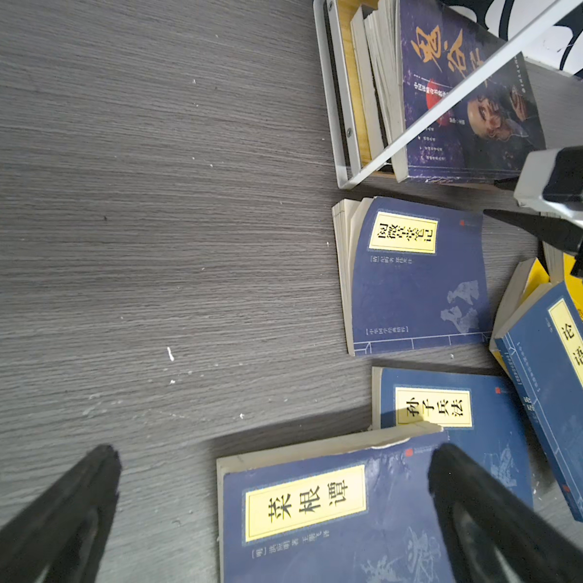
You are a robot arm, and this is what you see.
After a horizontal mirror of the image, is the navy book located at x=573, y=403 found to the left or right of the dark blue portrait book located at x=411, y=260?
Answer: left
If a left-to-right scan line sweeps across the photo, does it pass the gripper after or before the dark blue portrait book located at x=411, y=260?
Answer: before
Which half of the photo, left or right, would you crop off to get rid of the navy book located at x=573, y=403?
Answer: right
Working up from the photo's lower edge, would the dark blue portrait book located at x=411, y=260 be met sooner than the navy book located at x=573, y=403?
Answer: no
